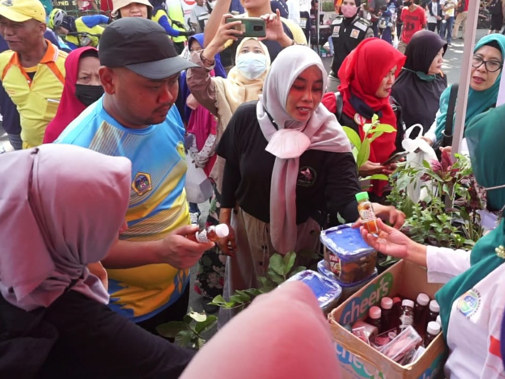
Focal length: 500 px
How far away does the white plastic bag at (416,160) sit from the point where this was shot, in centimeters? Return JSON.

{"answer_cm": 178.1}

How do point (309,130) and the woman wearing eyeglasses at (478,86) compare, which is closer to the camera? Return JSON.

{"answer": "point (309,130)"}

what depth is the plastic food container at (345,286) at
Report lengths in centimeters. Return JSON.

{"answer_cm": 131.3}

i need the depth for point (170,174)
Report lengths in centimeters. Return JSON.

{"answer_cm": 142.8}

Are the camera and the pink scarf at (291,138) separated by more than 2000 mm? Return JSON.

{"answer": false}

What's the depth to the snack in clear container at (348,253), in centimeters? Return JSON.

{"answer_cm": 128.8}

